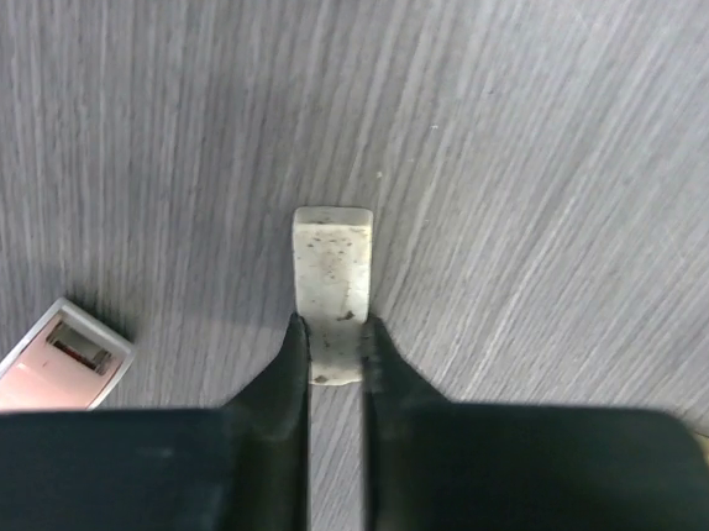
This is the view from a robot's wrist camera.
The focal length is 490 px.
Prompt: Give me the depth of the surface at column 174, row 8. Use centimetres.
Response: Close to 10.6cm.

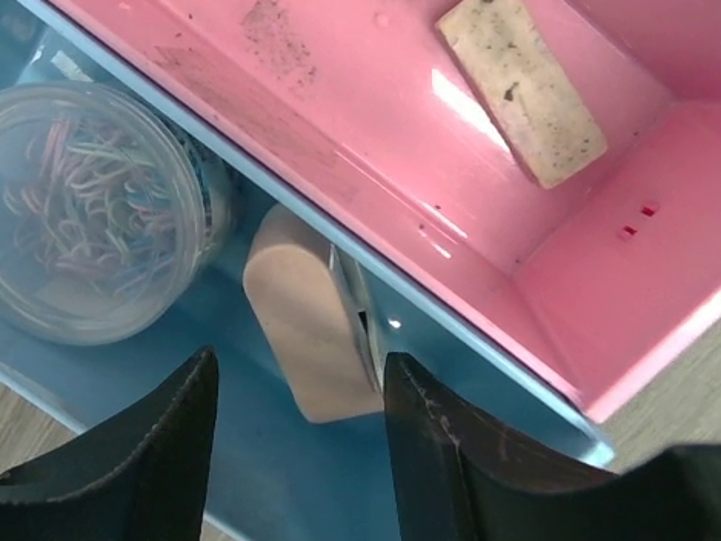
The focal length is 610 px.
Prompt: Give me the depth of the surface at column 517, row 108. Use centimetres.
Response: Close to 16.2cm.

